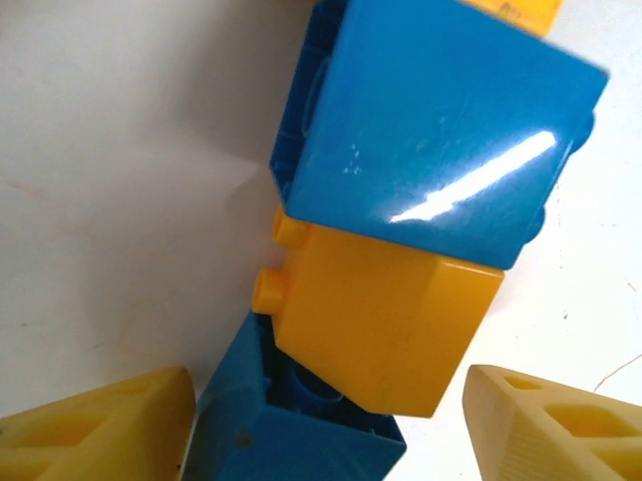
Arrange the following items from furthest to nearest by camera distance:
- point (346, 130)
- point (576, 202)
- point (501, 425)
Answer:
point (576, 202) → point (501, 425) → point (346, 130)

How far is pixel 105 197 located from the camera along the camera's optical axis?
0.251 ft

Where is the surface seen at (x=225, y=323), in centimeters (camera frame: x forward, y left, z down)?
(9.2, 2.2, 1.9)

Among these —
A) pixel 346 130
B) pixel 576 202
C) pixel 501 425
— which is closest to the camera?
pixel 346 130

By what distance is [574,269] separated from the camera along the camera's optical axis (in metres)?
0.107

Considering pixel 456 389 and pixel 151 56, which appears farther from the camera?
pixel 456 389

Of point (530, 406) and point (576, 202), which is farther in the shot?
point (576, 202)

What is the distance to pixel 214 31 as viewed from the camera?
0.070 metres

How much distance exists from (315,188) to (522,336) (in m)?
0.091

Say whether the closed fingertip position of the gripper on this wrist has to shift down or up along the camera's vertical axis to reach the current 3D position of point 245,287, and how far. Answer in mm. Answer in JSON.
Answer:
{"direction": "up", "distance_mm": 24}

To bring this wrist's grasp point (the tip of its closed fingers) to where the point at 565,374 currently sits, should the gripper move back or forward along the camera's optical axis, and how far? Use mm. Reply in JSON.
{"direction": "forward", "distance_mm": 29}

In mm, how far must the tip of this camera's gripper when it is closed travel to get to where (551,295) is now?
67

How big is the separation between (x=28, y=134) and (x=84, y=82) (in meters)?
0.014

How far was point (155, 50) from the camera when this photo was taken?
6.9 centimetres

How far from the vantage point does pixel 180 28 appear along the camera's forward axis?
0.068 meters

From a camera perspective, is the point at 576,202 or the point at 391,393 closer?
the point at 391,393

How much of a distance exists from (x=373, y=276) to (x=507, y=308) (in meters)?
0.061

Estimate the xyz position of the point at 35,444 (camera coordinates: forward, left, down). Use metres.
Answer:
(0.063, 0.046, 0.033)

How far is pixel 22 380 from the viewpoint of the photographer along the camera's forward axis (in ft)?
0.286

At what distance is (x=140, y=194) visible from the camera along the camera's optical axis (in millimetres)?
77

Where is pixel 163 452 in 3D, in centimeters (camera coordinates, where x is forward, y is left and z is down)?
(7.8, 3.2, 4.2)

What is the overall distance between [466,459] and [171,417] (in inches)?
3.90

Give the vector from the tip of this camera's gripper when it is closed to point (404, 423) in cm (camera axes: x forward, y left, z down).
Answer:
(2.3, -2.3, 2.0)

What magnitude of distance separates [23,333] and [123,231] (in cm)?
3.2

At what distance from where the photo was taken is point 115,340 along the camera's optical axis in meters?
0.088

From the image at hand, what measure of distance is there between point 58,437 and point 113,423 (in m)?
0.013

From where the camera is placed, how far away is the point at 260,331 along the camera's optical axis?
83mm
